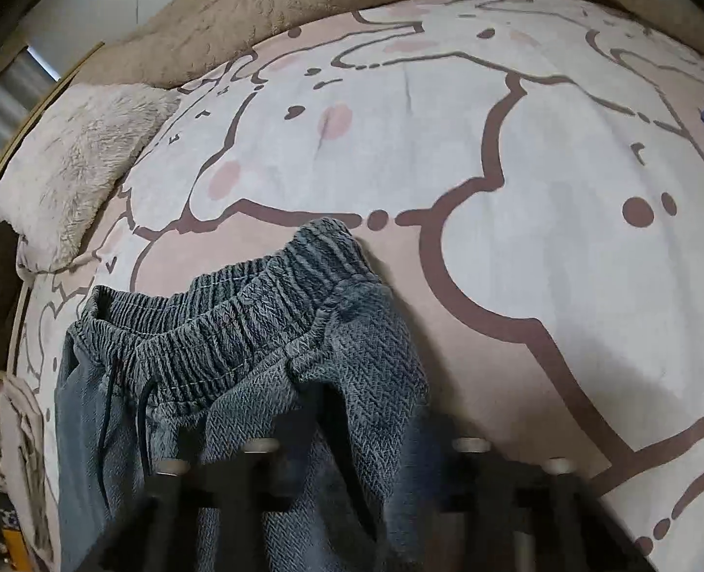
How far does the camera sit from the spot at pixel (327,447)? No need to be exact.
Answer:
About 10 cm from the camera.
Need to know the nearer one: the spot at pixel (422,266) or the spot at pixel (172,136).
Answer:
The spot at pixel (422,266), I think.
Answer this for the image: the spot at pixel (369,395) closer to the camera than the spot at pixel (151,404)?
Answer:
Yep
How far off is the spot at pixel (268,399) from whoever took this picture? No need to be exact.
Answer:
Around 11 cm.
